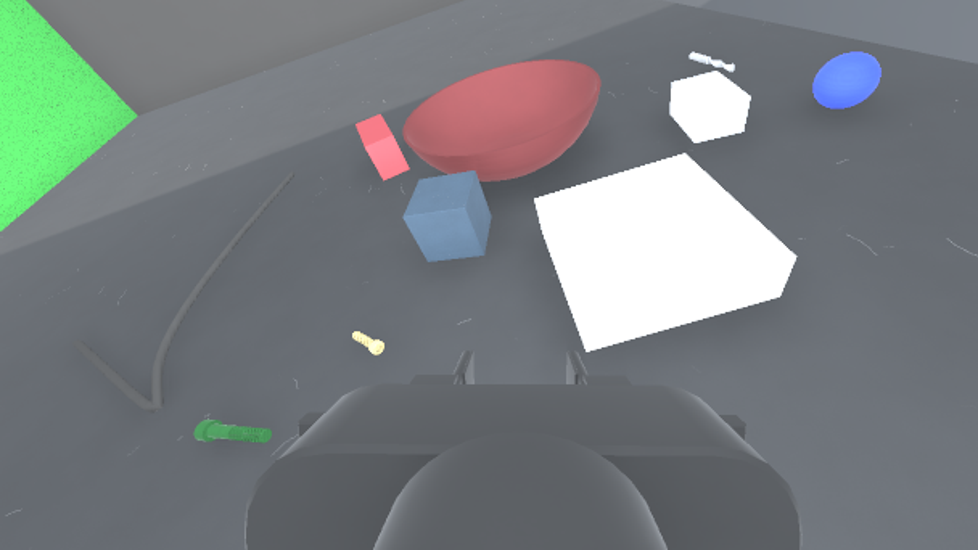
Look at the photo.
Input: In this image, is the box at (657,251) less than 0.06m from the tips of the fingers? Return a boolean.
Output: False
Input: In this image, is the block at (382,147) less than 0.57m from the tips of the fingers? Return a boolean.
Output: True
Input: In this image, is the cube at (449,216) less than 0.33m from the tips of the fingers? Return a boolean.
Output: True
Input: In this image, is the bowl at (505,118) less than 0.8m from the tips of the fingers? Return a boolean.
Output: True
